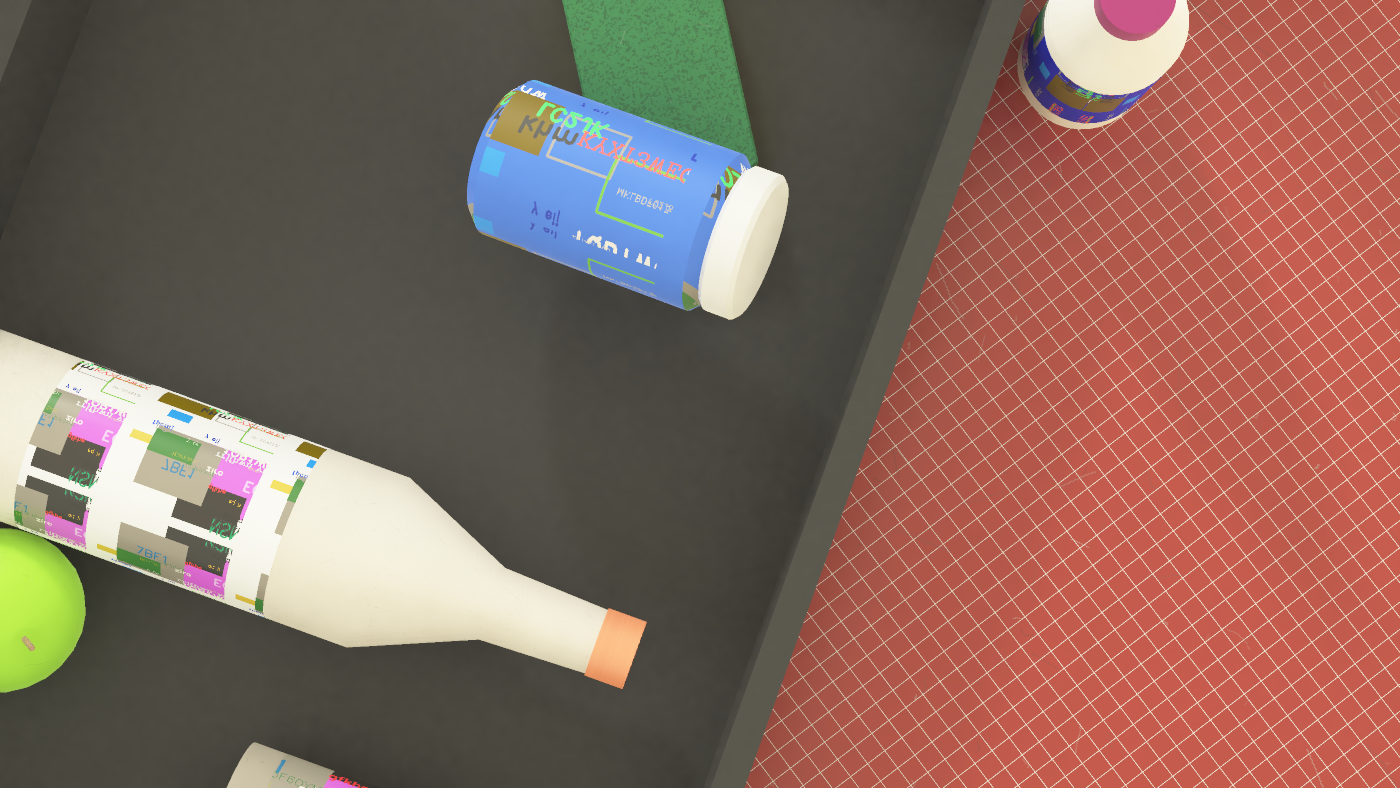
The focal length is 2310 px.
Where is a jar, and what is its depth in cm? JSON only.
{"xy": [626, 199], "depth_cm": 91.7}
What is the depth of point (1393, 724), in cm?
101.2
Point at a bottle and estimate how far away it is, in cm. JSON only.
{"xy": [267, 520], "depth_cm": 93.7}
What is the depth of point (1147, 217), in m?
1.027
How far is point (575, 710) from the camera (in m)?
1.008
